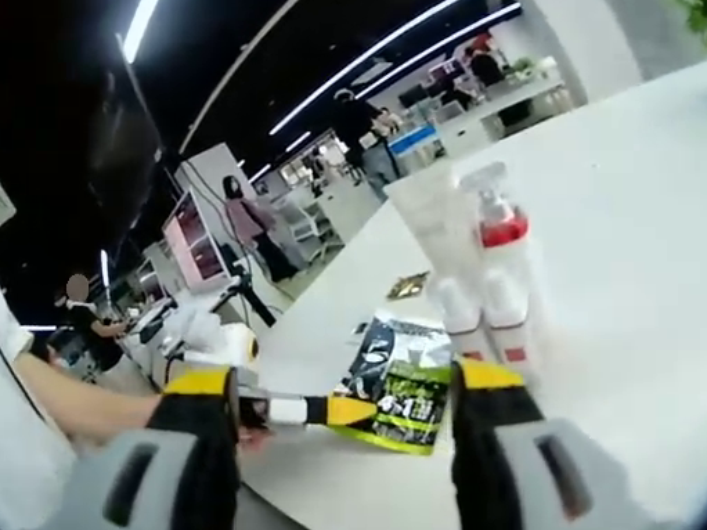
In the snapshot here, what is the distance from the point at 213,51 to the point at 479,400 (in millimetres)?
3299

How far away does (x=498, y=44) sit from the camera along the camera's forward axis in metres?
3.480

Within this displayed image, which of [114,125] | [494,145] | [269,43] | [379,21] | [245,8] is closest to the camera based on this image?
[114,125]

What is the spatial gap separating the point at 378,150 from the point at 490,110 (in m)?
1.089

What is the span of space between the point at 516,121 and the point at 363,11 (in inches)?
91.63

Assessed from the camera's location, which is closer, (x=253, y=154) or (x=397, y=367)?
(x=397, y=367)

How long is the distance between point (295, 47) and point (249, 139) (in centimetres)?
212.7

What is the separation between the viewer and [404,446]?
0.220m

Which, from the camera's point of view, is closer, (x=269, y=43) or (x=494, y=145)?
(x=494, y=145)

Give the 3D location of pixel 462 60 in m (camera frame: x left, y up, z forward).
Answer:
(-1.802, 3.213, 3.545)

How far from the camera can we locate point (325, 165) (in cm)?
455.3

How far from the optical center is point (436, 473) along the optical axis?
0.587 ft

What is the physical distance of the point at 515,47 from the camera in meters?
3.359

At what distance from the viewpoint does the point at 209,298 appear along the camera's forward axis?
0.648 m

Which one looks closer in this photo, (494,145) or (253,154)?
(494,145)

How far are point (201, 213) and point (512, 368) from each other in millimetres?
654

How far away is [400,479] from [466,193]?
235 millimetres

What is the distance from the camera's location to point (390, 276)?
21.39 inches

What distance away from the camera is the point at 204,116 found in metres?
3.307

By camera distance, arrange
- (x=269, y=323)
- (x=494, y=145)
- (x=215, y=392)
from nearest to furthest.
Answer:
(x=215, y=392)
(x=269, y=323)
(x=494, y=145)

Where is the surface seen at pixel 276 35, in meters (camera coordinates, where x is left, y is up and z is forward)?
(0.858, 2.552, 2.410)

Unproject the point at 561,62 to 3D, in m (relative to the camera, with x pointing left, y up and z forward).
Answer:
(-1.901, 1.727, 1.602)

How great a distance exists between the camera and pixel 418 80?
4369 mm
